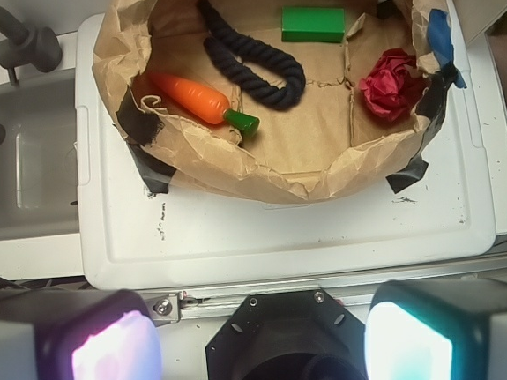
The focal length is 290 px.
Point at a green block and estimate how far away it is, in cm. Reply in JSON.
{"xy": [305, 24], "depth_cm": 28.5}
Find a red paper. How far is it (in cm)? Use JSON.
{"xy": [391, 91], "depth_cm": 24.3}
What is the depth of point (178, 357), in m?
0.277
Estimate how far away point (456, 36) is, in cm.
28.9
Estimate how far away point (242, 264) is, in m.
0.280
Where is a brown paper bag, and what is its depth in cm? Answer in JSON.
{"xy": [321, 150], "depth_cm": 28.1}
